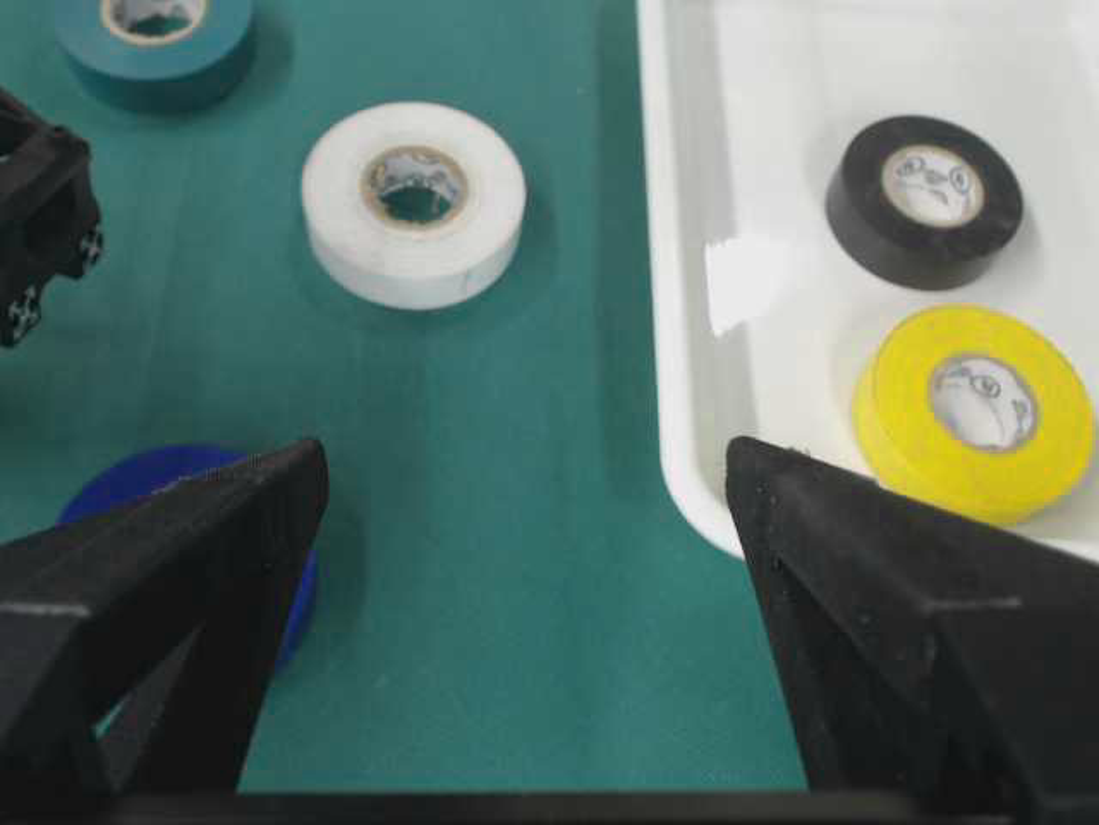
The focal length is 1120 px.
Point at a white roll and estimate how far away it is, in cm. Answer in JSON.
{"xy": [421, 262], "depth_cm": 36.5}
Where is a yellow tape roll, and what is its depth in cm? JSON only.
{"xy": [974, 420], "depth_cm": 36.6}
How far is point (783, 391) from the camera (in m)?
0.374
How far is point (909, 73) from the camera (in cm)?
45.3
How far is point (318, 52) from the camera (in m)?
0.425
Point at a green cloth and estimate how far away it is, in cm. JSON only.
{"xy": [528, 626], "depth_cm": 32.8}
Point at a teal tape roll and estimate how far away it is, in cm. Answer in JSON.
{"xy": [146, 55], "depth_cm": 39.4}
